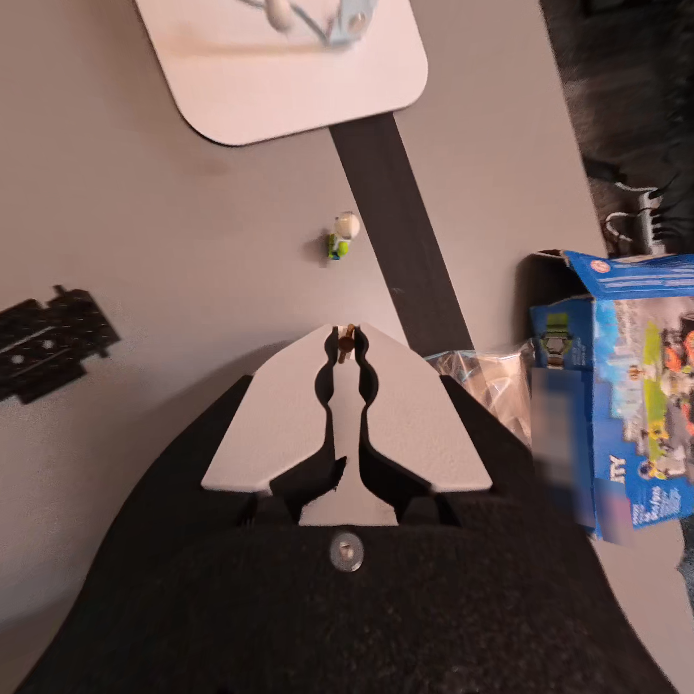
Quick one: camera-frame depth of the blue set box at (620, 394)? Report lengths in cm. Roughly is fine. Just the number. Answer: 19
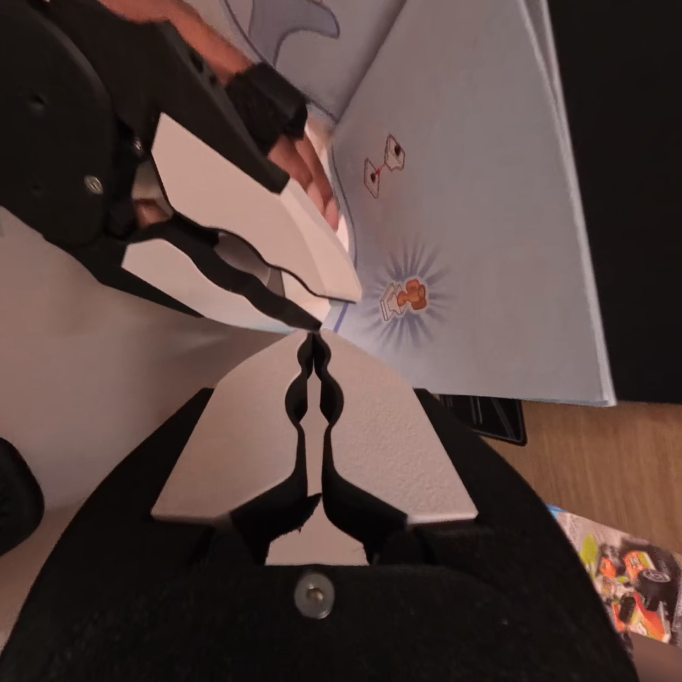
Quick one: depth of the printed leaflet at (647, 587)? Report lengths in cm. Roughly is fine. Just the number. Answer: 30
